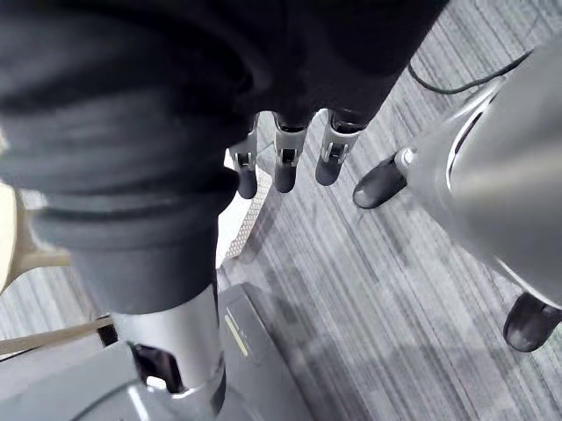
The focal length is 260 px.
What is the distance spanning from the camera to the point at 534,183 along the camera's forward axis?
5.09 inches

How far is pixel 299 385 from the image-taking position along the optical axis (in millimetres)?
666

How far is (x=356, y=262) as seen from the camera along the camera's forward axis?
0.61m

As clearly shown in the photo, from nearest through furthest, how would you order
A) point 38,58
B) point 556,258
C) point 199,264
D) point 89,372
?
point 38,58
point 199,264
point 556,258
point 89,372

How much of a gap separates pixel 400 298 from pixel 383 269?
71mm

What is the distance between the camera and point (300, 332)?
65.9cm

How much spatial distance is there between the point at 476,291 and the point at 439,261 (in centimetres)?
8.7

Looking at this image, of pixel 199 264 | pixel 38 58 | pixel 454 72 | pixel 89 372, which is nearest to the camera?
pixel 38 58

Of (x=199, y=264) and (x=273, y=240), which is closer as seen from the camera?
(x=199, y=264)

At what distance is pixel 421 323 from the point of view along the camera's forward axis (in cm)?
56.8

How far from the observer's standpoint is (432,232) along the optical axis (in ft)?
1.83

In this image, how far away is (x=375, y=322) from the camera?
599mm

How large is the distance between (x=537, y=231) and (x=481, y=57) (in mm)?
571

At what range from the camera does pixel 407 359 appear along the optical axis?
1.897ft

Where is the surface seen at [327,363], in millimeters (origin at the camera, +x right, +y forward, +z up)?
(133, 637, -346)

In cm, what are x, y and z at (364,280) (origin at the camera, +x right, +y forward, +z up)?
(21.0, 60.5, -13.8)

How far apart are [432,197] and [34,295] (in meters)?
1.39

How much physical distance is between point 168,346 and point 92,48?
57 mm

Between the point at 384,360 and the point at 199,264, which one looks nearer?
the point at 199,264

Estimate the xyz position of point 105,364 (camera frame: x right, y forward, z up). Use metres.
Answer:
(-0.209, 0.333, -0.182)

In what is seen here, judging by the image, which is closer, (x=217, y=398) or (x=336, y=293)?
(x=217, y=398)

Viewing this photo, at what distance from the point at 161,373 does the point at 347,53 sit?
0.09 meters

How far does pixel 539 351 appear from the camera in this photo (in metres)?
0.50
